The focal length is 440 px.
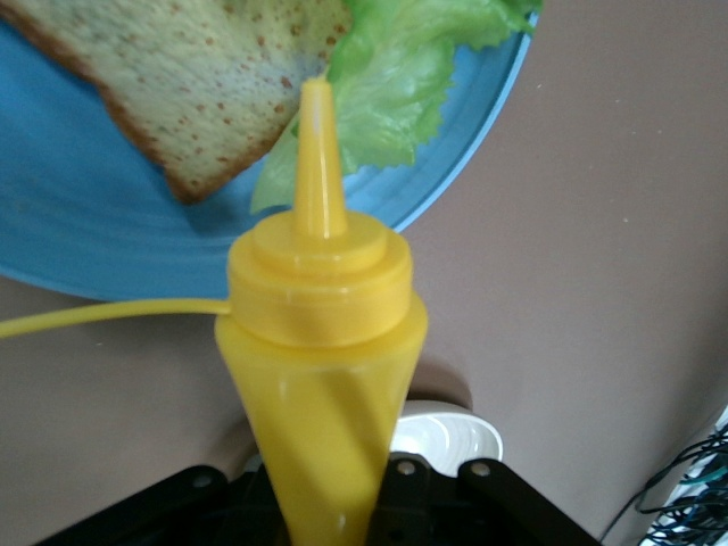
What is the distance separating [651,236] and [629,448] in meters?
0.334

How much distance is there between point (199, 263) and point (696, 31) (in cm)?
24.5

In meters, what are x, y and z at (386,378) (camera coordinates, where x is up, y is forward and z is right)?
(-0.020, 0.085, 0.004)

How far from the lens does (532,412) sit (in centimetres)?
36.0

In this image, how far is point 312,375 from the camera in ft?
0.261

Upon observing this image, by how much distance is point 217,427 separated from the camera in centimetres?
23.5

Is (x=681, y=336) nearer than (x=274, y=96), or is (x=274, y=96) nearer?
(x=274, y=96)

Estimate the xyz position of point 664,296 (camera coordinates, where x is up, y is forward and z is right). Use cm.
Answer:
(-1.6, 33.3, 22.7)

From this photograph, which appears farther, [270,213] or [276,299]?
[270,213]

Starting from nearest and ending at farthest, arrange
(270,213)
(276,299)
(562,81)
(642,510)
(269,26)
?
(276,299), (269,26), (270,213), (562,81), (642,510)

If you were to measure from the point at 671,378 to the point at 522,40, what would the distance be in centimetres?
41.8

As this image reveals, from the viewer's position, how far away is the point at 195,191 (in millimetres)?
141

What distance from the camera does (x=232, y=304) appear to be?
0.088 meters

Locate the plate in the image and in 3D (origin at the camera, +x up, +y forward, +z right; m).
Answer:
(91, 234), at (0.013, 0.141, -0.089)

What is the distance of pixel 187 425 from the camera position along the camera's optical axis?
22.7 cm

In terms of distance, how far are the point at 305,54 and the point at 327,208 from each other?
65mm

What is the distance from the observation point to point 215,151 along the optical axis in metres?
0.134

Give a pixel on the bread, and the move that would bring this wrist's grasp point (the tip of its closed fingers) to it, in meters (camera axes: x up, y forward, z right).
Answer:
(205, 81), offset (0.113, -0.044, -0.034)

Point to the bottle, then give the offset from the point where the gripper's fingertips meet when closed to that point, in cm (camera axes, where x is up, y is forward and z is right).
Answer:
[323,375], offset (4.1, -8.4, 0.3)

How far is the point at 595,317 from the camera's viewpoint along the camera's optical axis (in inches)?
12.33
